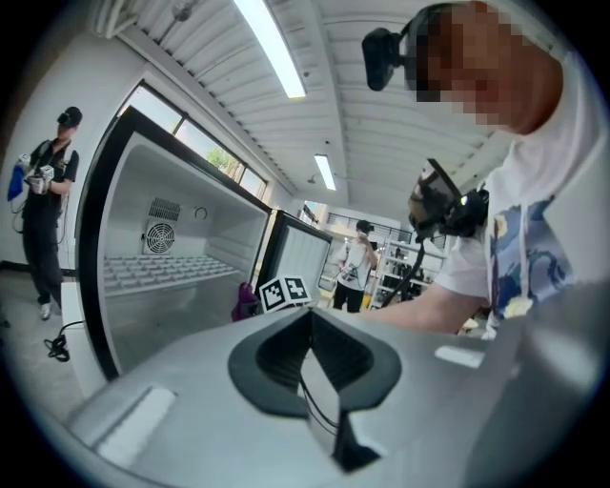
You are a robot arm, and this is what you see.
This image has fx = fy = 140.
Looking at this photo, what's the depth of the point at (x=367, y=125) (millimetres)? 1452 millimetres.
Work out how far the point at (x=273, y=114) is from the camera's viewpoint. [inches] 65.9 inches.
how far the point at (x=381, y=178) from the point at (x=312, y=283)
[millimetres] 2727 millimetres.
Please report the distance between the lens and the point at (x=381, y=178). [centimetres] 250.3 centimetres.
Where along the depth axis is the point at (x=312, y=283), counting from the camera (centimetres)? 64.2 centimetres.
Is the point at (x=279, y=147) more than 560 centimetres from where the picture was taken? No.
